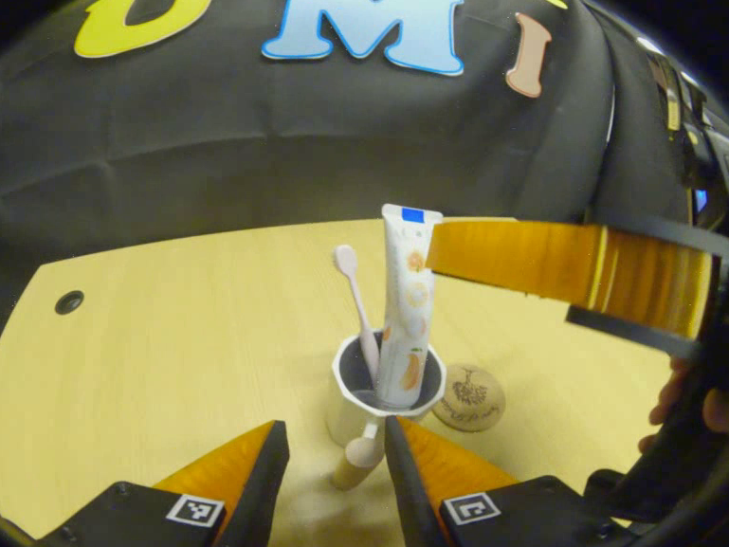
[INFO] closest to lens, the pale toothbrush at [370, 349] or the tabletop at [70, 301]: pale toothbrush
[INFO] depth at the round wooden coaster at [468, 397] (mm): 296
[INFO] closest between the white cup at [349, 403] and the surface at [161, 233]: white cup at [349, 403]
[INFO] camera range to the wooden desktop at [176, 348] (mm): 286
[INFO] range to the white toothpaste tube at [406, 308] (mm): 171
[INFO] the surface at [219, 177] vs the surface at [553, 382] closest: surface at [553, 382]
